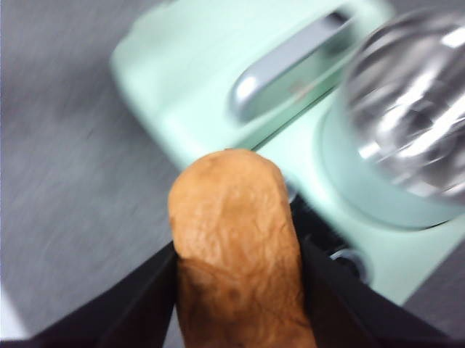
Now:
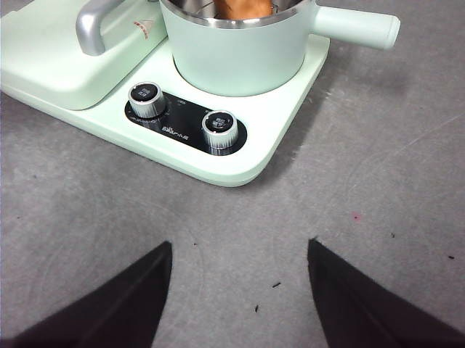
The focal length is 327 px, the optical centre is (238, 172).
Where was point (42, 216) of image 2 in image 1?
[133, 262]
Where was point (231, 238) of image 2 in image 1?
out of view
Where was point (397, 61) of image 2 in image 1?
out of view
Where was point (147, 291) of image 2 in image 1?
on the gripper
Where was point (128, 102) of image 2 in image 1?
hidden
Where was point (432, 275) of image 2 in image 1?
out of view
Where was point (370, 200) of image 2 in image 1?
out of view
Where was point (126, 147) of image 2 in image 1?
hidden
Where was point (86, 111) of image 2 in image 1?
hidden
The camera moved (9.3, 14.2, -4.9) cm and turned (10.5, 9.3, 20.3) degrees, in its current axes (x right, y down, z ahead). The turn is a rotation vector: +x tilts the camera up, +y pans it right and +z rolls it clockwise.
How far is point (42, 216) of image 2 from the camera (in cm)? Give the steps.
Same point in image 1: (133, 262)
Lens distortion: small
With the camera's turn undone = (133, 262) rotated by (-10.5, -9.3, -20.3) degrees = (116, 385)
Disparity in y = 385 - 216 = 169 px
Pixels from centre = 385 - 172 = 213 px
Depth = (focal length × move down - pixels from centre × move ahead) / disparity = (327 × 14.2 - 213 × (-4.9)) / 169 = (4643.4 - (-1043.7)) / 169 = 5687.1 / 169 = 33.7 cm
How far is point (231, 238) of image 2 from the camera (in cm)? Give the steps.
Same point in image 1: out of view, so can't triangulate
Depth ≈ 32.2 cm
